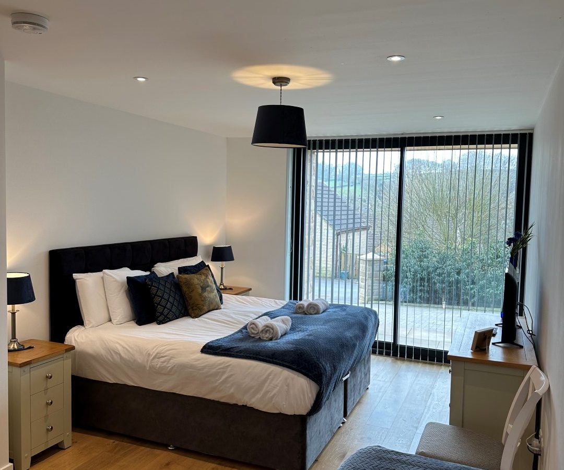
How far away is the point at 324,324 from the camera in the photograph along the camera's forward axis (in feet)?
13.4

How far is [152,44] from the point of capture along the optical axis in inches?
104

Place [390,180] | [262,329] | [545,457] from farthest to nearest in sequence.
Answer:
[390,180] > [262,329] > [545,457]

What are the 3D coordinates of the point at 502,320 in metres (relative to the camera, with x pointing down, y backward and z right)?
(0.57, -3.42, 1.47)

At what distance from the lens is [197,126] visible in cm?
560

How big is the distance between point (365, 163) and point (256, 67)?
118 inches

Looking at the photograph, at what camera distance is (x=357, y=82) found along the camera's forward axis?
11.1 feet

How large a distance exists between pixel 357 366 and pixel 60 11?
337cm

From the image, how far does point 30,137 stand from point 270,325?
2.23 meters

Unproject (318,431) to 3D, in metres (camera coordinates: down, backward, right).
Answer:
(1.31, -3.45, 0.24)

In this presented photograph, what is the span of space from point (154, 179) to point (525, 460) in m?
3.95

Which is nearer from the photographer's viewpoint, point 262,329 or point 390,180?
point 262,329

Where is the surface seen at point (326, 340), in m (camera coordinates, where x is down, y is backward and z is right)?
(0.75, -3.65, 0.31)

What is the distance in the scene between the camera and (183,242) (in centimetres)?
554

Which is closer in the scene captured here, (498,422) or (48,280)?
(498,422)

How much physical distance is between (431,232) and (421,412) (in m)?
2.03

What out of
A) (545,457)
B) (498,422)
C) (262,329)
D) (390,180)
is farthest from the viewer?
(390,180)

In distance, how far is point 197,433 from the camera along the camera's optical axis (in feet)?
11.5

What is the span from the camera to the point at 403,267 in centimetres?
578

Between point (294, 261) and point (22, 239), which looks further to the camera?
point (294, 261)

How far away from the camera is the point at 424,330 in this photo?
571cm

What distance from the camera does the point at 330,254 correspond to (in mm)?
6113

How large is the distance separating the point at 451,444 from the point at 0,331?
2.62 meters
